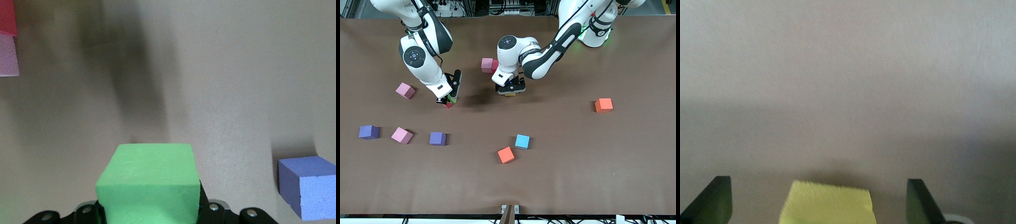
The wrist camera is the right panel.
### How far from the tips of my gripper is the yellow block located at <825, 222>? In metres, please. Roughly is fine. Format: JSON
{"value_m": 0.02}

